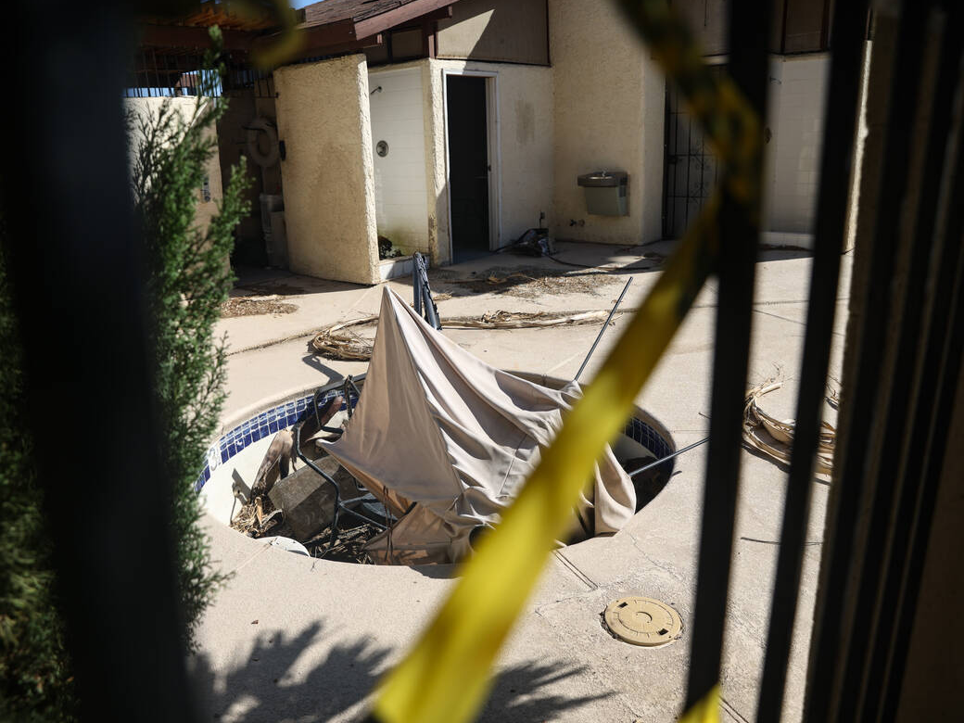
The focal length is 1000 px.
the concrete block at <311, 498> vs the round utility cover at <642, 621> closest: round utility cover
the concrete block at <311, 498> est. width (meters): 0.31
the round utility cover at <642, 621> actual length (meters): 0.26
